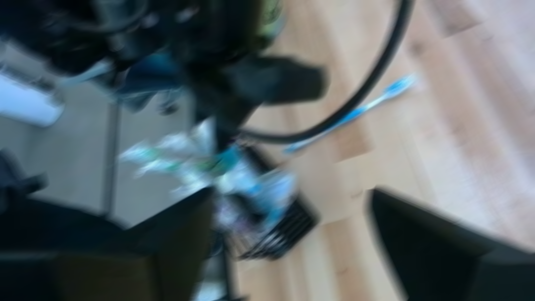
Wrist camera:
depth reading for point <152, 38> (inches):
6.1
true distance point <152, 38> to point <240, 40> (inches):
2.4
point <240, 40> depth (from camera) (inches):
7.5
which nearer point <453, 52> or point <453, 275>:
point <453, 275>
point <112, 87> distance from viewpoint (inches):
47.2
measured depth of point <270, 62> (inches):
5.9
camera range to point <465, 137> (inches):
12.0
